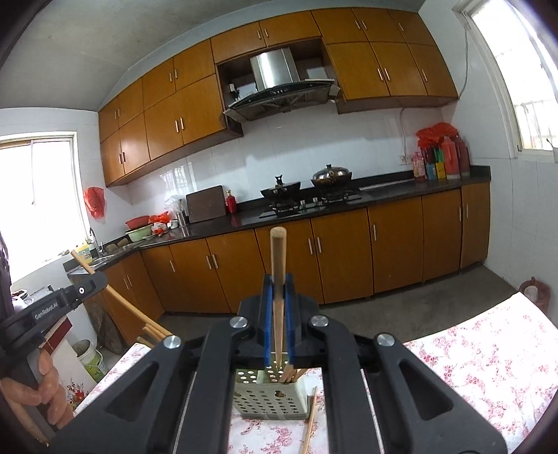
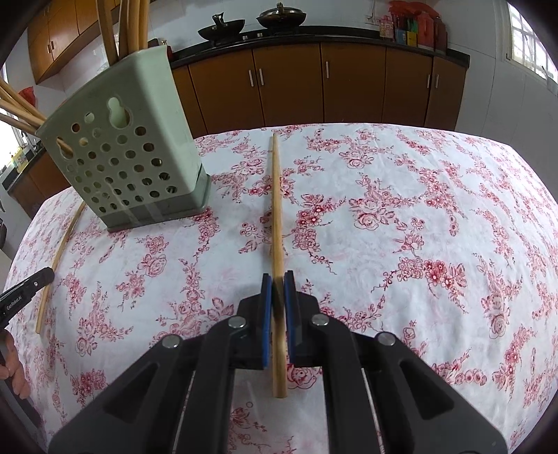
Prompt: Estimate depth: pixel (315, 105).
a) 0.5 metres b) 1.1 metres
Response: b

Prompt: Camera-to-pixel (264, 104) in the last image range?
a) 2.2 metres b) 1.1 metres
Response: b

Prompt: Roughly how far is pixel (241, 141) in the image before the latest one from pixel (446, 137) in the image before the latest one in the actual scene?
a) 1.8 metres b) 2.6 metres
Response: a

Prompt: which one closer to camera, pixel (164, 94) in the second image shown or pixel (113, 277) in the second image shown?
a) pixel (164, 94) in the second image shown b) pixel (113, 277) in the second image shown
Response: a

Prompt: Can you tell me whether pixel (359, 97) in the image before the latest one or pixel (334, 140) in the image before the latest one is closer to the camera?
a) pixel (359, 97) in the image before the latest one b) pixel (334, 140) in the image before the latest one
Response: a

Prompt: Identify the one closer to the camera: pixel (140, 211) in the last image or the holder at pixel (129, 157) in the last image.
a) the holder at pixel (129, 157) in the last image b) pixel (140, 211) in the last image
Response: a

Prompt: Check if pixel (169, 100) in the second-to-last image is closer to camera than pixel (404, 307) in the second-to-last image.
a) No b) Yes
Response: a

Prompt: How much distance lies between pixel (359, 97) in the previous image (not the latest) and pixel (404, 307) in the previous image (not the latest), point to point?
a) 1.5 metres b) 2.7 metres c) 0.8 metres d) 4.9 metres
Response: a

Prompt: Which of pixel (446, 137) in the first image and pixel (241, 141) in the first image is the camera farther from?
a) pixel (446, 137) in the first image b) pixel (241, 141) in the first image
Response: b

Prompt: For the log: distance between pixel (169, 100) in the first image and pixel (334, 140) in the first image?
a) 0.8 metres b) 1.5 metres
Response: b

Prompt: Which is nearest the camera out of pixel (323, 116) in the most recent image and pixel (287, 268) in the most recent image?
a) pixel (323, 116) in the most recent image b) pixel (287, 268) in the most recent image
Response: b

